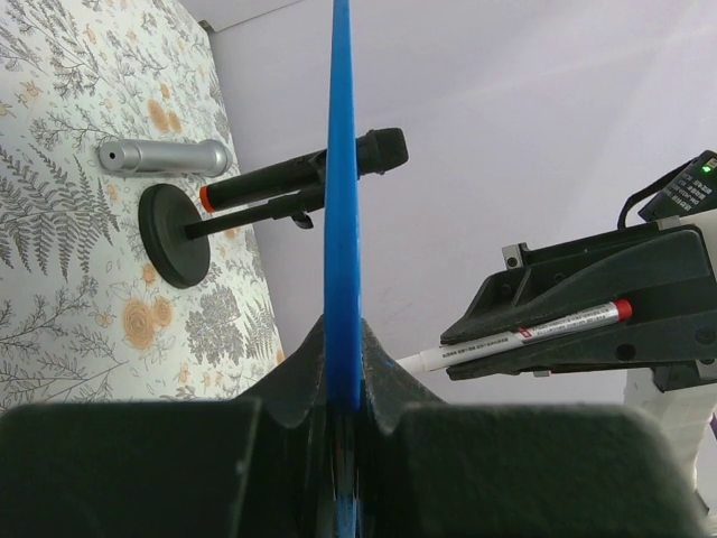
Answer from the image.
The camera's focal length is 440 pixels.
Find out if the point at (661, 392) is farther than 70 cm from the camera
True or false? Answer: False
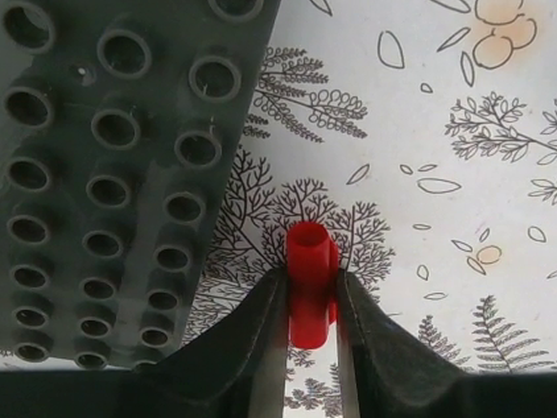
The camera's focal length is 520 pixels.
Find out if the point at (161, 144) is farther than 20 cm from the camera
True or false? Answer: False
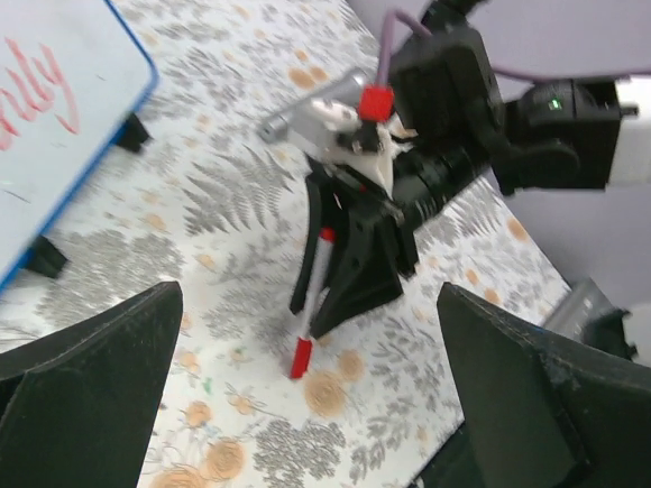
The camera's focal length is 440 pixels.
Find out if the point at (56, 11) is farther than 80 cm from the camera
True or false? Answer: False
